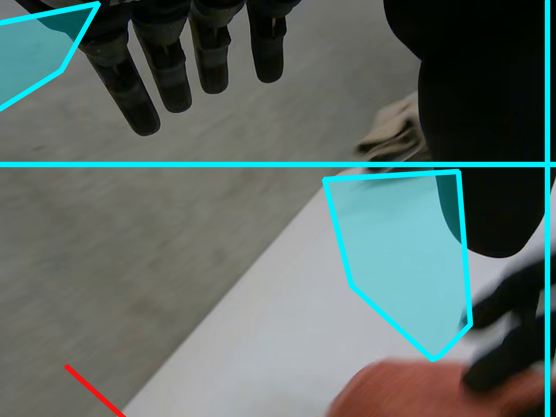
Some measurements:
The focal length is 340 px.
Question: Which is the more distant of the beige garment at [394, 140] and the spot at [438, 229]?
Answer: beige garment at [394, 140]

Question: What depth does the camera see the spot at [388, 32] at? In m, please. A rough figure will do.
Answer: 1.37

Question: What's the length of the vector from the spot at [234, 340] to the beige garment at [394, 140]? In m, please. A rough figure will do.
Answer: 0.45

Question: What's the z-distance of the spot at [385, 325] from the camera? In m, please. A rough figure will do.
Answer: 0.37

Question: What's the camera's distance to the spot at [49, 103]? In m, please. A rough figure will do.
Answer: 0.58

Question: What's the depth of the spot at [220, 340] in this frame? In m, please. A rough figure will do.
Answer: 0.57

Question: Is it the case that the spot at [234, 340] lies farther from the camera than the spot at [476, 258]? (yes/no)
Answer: Yes.

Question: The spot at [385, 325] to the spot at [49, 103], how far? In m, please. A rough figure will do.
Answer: 0.63

